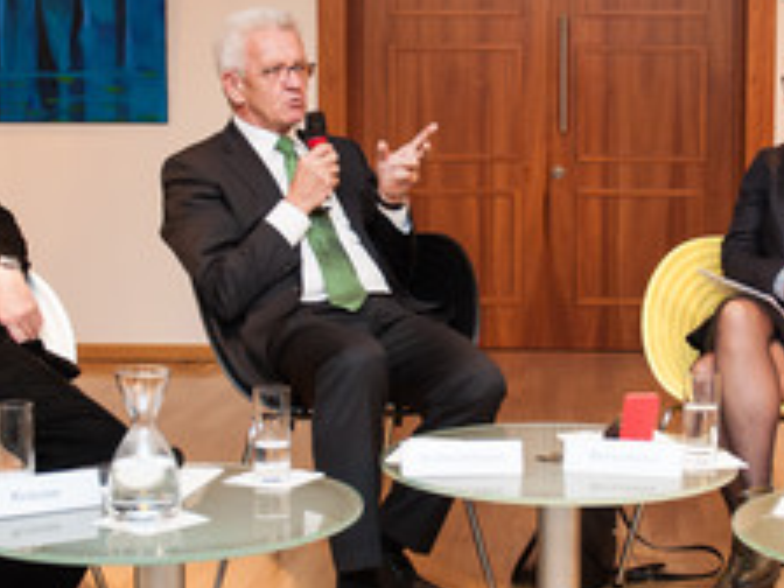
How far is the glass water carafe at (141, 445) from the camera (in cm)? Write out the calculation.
Opposite edges: (143, 366), (143, 523)
Actual size ≈ 24.5 cm
Size in pixels = 523 - 366 = 157 px
Focal length ≈ 1600 px
Distance = focal length * actual size / size in pixels = 1600 * 24.5 / 157 = 249.7 cm
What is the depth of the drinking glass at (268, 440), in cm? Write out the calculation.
Opposite edges: (271, 385), (270, 485)
Actual size ≈ 17.4 cm
Size in pixels = sqrt((271 - 270)^2 + (485 - 385)^2) = 100 px
Distance = focal length * actual size / size in pixels = 1600 * 17.4 / 100 = 278.4 cm
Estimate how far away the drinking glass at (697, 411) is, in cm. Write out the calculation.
Opposite edges: (698, 363), (700, 449)
Actual size ≈ 16.1 cm
Size in pixels = sqrt((700 - 698)^2 + (449 - 363)^2) = 86 px
Distance = focal length * actual size / size in pixels = 1600 * 16.1 / 86 = 299.5 cm
